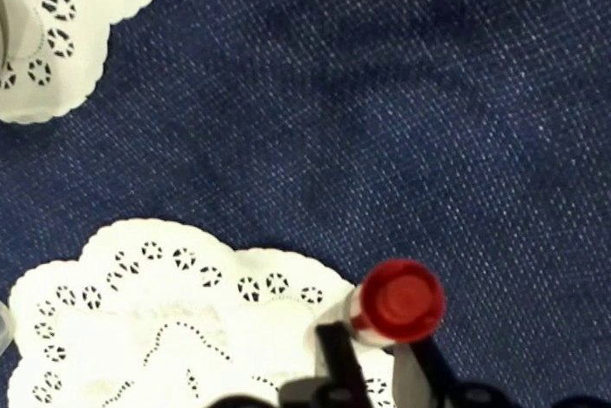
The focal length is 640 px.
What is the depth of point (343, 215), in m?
0.29
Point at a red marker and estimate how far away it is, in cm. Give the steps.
Pixel: (393, 306)
Endpoints: (387, 261), (400, 342)
Size in pixels = sqrt((400 - 387)^2 + (342 - 261)^2) = 82 px
Real size ≈ 1.9 cm
Depth = focal length * real size / size in pixels = 640 * 1.9 / 82 = 14.8 cm
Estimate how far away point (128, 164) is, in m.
0.30
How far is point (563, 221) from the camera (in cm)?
27.3
